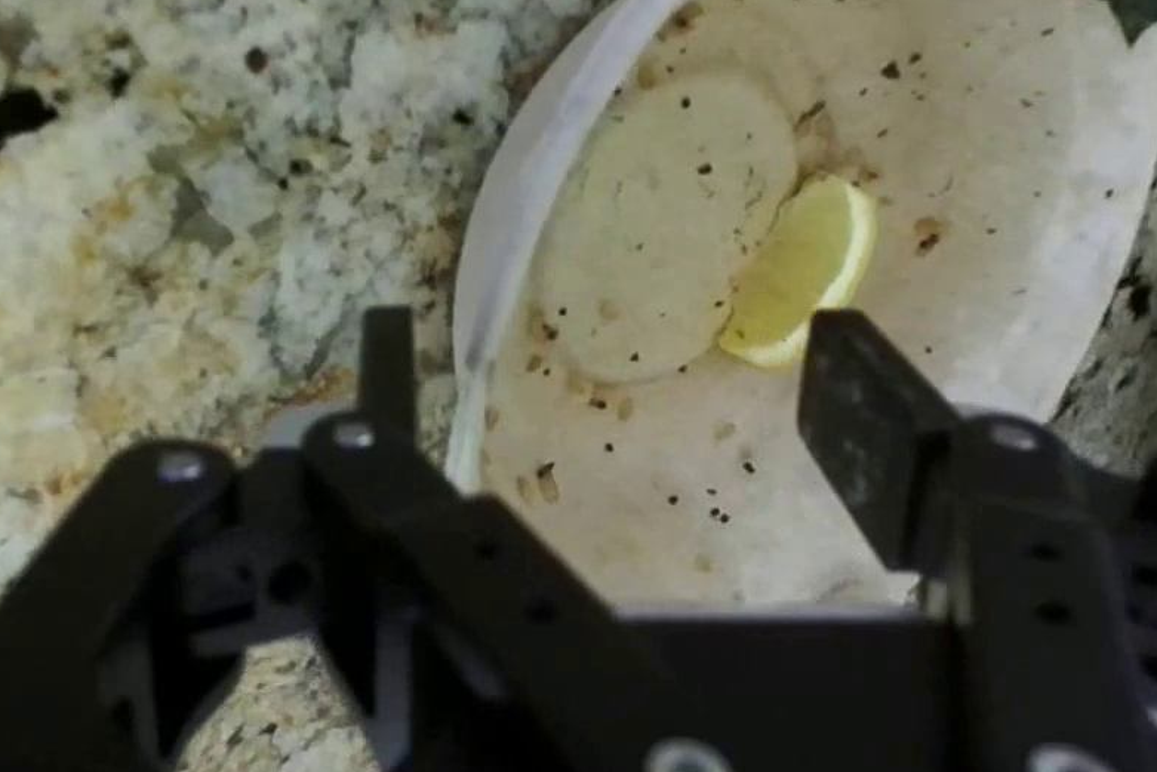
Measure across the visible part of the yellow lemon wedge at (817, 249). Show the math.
Real size: about 5.3 cm
Edge pixels: (747, 363), (857, 187)
Apparent size = sqrt((857 - 747)^2 + (363 - 187)^2) = 208 px
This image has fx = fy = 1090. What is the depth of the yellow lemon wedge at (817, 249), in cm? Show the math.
Distance from the camera = focal length * real size / apparent size = 1090 * 5.3 / 208 = 27.8 cm
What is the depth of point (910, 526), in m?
0.134
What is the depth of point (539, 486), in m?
0.269
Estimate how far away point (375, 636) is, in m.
0.106
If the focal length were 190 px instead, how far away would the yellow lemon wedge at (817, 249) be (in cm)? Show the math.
Distance from the camera = focal length * real size / apparent size = 190 * 5.3 / 208 = 4.8 cm
